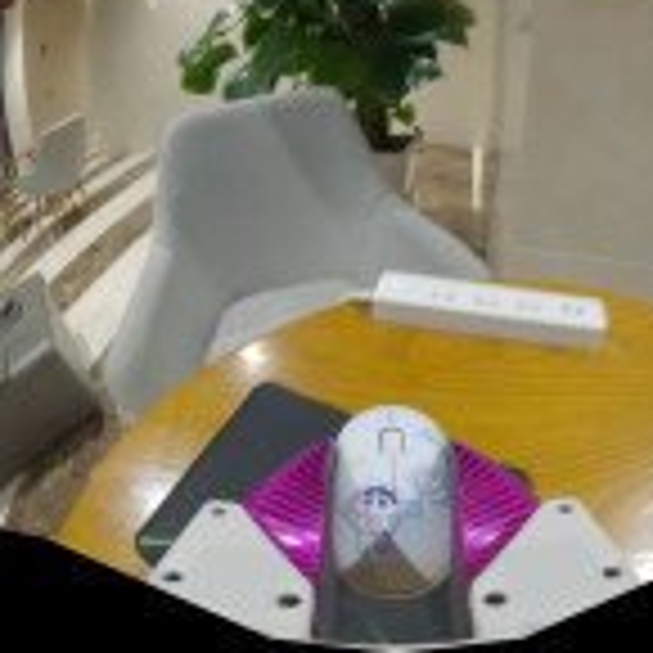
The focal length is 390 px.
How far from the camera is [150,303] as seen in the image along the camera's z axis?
0.702 metres

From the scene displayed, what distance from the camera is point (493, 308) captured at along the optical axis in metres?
0.350

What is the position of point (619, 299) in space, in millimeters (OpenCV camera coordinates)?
(340, -26, 369)

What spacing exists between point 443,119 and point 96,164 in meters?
4.449

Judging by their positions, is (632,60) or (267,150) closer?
(632,60)

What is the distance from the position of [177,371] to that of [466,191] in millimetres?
2315

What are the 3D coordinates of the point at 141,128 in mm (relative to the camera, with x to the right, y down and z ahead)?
(-2399, -2324, 4014)

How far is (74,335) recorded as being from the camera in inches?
67.31

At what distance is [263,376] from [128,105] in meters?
5.059

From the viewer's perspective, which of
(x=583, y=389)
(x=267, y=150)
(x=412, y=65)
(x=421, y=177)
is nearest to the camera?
(x=583, y=389)

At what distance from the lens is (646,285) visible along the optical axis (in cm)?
72.2

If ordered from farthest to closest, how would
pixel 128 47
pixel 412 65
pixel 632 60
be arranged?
pixel 128 47 → pixel 412 65 → pixel 632 60

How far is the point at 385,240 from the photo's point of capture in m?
0.864

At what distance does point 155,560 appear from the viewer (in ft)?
0.774

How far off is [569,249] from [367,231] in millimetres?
481

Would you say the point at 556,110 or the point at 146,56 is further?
the point at 146,56

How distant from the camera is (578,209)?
0.671 meters

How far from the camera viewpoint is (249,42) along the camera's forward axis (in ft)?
3.538

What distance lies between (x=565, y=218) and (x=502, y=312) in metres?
0.530

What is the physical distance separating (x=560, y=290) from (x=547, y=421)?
0.185 m

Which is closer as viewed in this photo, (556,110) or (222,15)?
(556,110)

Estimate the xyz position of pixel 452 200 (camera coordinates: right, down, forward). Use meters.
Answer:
(0.789, -0.805, 2.333)

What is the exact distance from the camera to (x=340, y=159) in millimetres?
892
